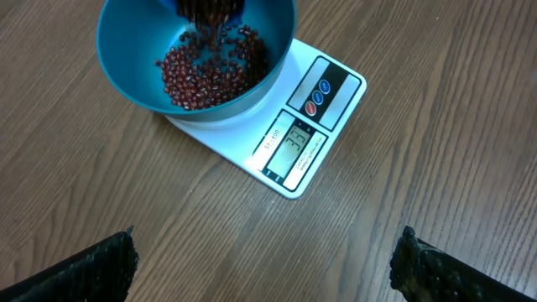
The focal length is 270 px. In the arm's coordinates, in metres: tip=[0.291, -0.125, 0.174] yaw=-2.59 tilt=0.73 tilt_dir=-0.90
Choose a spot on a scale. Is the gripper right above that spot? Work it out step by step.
Scale: pixel (274, 139)
Going straight down, the gripper lands at: (287, 235)
Gap right in the picture: about -0.011 m
Gap up in the picture: about 0.093 m
Picture right, in the arm's axes = (cos(yaw), sin(yaw)) = (cos(-2.59), sin(-2.59)) = (-0.852, -0.524)
Picture up, in the arm's axes = (-sin(yaw), cos(yaw)) = (0.524, -0.852)
Move = gap right * picture right + gap up * picture up = -0.011 * (-0.852, -0.524) + 0.093 * (0.524, -0.852) = (0.058, -0.073) m
Goal = tip + move = (0.291, -0.125) + (0.058, -0.073) = (0.349, -0.198) m
Length of the move = sqrt(0.058^2 + (-0.073)^2) = 0.093 m
Lined up (within 0.02 m)? 0.093 >= 0.02, so no
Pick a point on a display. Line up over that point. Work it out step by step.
Display: pixel (297, 137)
Going straight down, the gripper lands at: (287, 235)
Gap right in the picture: about 0.012 m
Gap up in the picture: about 0.095 m
Picture right, in the arm's axes = (cos(yaw), sin(yaw)) = (cos(-2.59), sin(-2.59)) = (-0.852, -0.524)
Picture up, in the arm's axes = (-sin(yaw), cos(yaw)) = (0.524, -0.852)
Move = gap right * picture right + gap up * picture up = 0.012 * (-0.852, -0.524) + 0.095 * (0.524, -0.852) = (0.040, -0.087) m
Goal = tip + move = (0.291, -0.125) + (0.040, -0.087) = (0.331, -0.212) m
Length of the move = sqrt(0.040^2 + (-0.087)^2) = 0.096 m
Lined up before moving (within 0.02 m)? 0.096 >= 0.02, so no
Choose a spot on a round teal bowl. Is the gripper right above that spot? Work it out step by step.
Round teal bowl: pixel (140, 28)
Going straight down, the gripper lands at: (287, 235)
Gap right in the picture: about -0.140 m
Gap up in the picture: about 0.194 m
Picture right, in the arm's axes = (cos(yaw), sin(yaw)) = (cos(-2.59), sin(-2.59)) = (-0.852, -0.524)
Picture up, in the arm's axes = (-sin(yaw), cos(yaw)) = (0.524, -0.852)
Move = gap right * picture right + gap up * picture up = -0.140 * (-0.852, -0.524) + 0.194 * (0.524, -0.852) = (0.221, -0.092) m
Goal = tip + move = (0.291, -0.125) + (0.221, -0.092) = (0.512, -0.217) m
Length of the move = sqrt(0.221^2 + (-0.092)^2) = 0.239 m
Lined up (within 0.02 m)? 0.239 >= 0.02, so no
